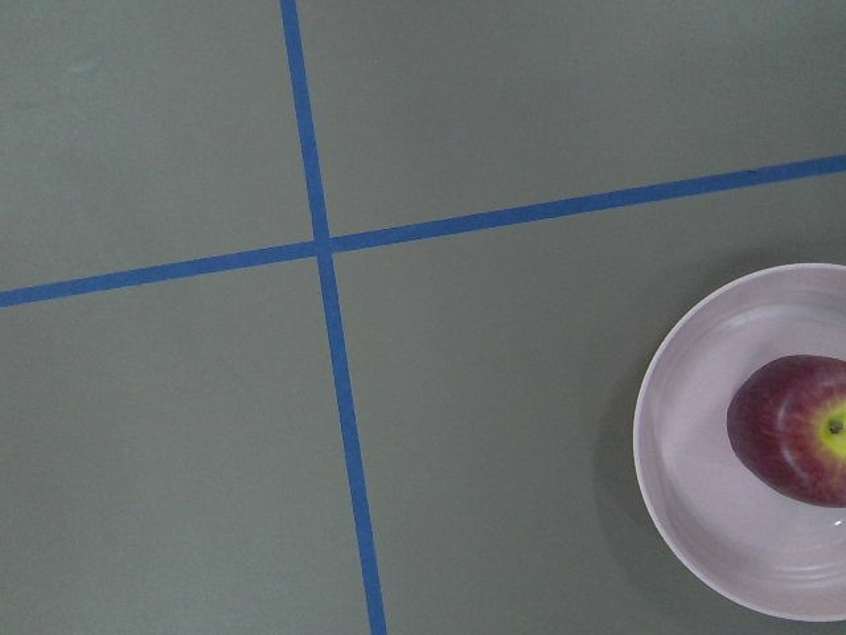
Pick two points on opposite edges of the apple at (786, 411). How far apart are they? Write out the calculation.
Physical span ≈ 7.3 cm
Endpoints: (786, 356), (786, 495)
Span in pixels = 495 - 356 = 139 px
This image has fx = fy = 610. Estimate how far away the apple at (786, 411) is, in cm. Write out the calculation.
Distance = focal length · physical span / span in pixels = 610 · 7.3 / 139 = 32.0 cm
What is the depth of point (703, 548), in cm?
36.0
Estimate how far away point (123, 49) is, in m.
0.407
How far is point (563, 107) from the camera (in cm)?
38.5
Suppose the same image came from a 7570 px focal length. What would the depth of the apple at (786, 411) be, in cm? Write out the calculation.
Distance = focal length · physical span / span in pixels = 7570 · 7.3 / 139 = 397.6 cm
